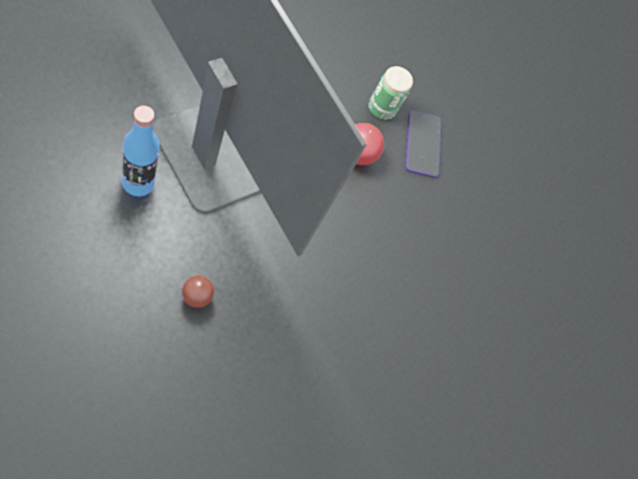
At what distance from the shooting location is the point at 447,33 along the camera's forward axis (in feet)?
5.831

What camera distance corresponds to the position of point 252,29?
110.5 cm

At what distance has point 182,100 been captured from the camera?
1.515m

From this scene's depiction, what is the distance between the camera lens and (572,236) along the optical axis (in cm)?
162.5

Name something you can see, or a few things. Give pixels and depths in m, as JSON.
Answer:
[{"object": "jar", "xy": [391, 93], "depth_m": 1.540}, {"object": "bottle", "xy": [141, 155], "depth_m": 1.277}]

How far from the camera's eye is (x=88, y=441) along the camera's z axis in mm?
1206

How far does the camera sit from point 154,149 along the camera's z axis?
1.284 m

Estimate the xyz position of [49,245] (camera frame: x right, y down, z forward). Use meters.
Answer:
(-0.476, 0.011, 1.322)

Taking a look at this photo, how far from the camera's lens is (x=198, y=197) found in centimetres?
142.4

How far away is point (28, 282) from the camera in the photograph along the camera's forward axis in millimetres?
1286

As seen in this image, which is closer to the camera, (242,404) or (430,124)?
(242,404)

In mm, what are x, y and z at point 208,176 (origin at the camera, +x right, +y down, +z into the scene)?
(-213, -122, 1448)

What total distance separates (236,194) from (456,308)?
48.5 centimetres

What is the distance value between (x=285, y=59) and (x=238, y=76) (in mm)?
179

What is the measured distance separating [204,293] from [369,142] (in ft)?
1.504

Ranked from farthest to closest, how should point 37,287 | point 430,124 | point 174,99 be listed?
point 430,124 > point 174,99 > point 37,287

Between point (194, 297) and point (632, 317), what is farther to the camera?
point (632, 317)

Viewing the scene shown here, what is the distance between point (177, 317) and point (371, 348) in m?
0.360
